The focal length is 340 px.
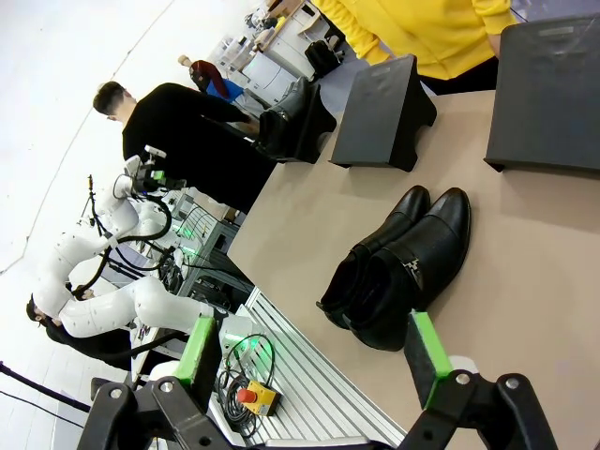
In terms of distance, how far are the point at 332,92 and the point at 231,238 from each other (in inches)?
86.51

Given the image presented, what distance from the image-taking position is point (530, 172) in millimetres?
416

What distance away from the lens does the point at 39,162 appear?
11.918 feet

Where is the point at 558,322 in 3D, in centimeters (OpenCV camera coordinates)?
(29.5, 10.5, 30.2)

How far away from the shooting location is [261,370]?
968mm

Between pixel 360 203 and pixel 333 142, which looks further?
pixel 333 142

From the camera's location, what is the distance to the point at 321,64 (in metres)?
3.602

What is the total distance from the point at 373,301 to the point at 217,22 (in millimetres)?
4775

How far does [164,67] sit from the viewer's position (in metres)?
3.979

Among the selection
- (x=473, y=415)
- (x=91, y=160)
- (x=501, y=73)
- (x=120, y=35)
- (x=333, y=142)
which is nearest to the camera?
(x=473, y=415)

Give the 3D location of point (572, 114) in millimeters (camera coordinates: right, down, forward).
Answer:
(334, -143, 307)

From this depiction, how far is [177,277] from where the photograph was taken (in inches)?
88.40

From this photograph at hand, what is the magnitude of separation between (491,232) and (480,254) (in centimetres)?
3.6

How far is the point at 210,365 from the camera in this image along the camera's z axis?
13.9 centimetres

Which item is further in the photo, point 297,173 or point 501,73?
point 297,173

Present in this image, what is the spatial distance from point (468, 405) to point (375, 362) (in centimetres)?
43.4

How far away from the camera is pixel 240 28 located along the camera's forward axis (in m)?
4.145

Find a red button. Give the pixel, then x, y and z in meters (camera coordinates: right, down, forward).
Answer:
[251, 397], at (-0.126, 0.427, 0.799)
